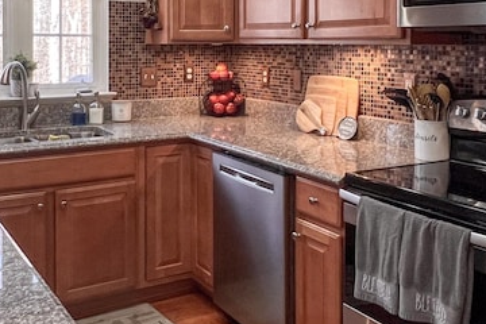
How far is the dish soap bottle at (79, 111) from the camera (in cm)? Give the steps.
Edges: (79, 92), (78, 126)
Physical size ≈ 18.7 cm
Size in the image = √((79 − 78)² + (126 − 92)²) = 34 px
Focal length ≈ 630 px
Distance = focal length × physical size ÷ size in the image = 630 × 18.7 ÷ 34 = 346.5 cm
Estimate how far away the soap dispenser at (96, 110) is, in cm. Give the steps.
Edges: (96, 92), (96, 125)
Physical size ≈ 18.6 cm
Size in the image = 125 − 92 = 33 px
Distance = focal length × physical size ÷ size in the image = 630 × 18.6 ÷ 33 = 355.1 cm
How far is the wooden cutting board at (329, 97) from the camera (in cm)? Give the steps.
Edges: (332, 75), (332, 134)
Physical size ≈ 28.7 cm
Size in the image = 134 − 75 = 59 px
Distance = focal length × physical size ÷ size in the image = 630 × 28.7 ÷ 59 = 306.5 cm
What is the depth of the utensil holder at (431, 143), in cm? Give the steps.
Edges: (431, 120), (431, 162)
Physical size ≈ 16.2 cm
Size in the image = 162 − 120 = 42 px
Distance = focal length × physical size ÷ size in the image = 630 × 16.2 ÷ 42 = 243.0 cm
